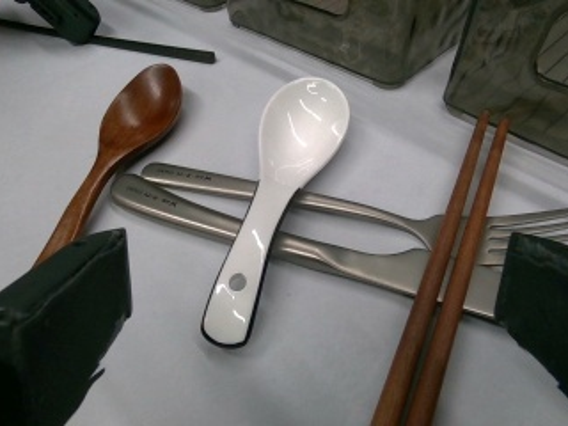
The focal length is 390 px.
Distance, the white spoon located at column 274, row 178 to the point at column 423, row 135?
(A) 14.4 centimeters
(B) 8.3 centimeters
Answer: (B)
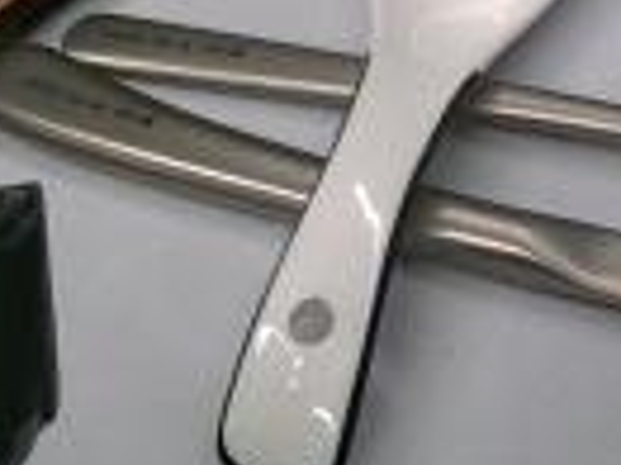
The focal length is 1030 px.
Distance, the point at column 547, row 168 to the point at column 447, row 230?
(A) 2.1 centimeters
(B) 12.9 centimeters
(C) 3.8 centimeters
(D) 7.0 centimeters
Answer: (A)
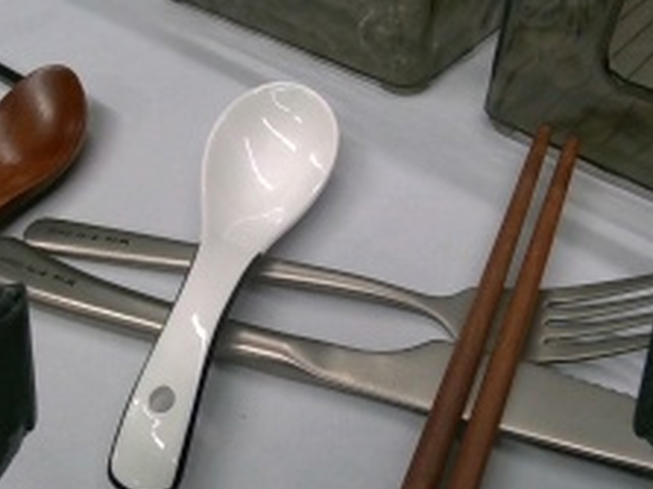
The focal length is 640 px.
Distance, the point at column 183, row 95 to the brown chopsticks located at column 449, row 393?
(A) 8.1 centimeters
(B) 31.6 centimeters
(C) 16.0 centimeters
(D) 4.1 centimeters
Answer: (C)
